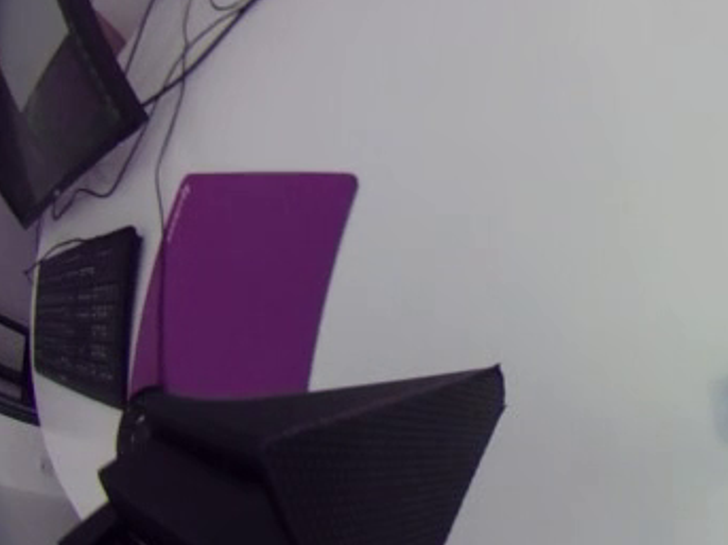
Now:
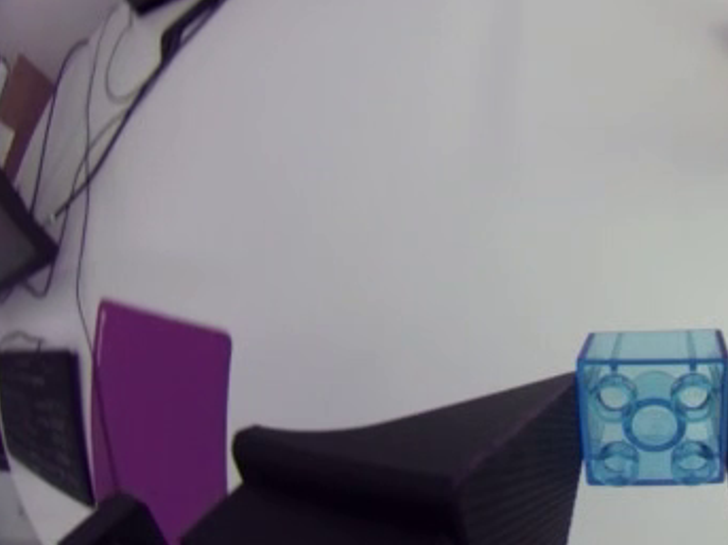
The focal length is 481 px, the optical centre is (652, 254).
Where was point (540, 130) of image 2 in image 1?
out of view
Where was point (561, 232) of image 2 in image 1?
out of view
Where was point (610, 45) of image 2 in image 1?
out of view
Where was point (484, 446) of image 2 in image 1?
on the gripper
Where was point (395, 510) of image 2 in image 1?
on the gripper
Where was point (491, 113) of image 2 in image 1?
out of view
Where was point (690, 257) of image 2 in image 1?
out of view
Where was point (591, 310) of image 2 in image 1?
out of view
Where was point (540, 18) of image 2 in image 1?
out of view
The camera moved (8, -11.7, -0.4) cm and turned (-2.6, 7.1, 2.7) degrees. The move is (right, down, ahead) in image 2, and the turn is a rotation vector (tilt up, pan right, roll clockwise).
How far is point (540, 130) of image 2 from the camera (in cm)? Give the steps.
In image 1: out of view, so can't triangulate
Estimated depth ≈ 31.1 cm
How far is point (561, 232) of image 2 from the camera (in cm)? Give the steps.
In image 1: out of view, so can't triangulate
Estimated depth ≈ 29.1 cm
